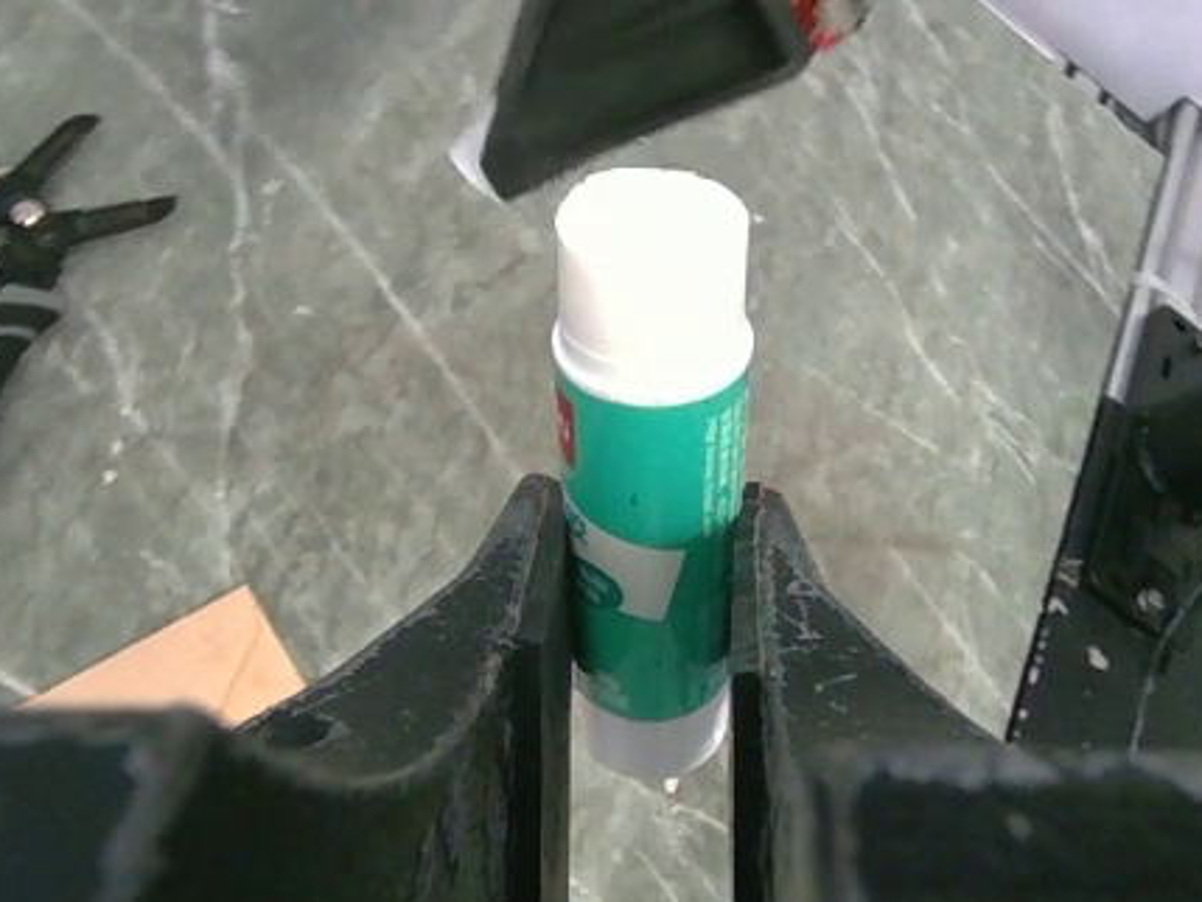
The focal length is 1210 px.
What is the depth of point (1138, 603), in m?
0.597
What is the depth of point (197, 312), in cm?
44.3
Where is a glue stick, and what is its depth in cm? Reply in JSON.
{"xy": [651, 343], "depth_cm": 10.7}
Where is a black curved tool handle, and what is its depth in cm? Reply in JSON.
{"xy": [26, 309], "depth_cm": 40.4}
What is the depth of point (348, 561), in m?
0.432
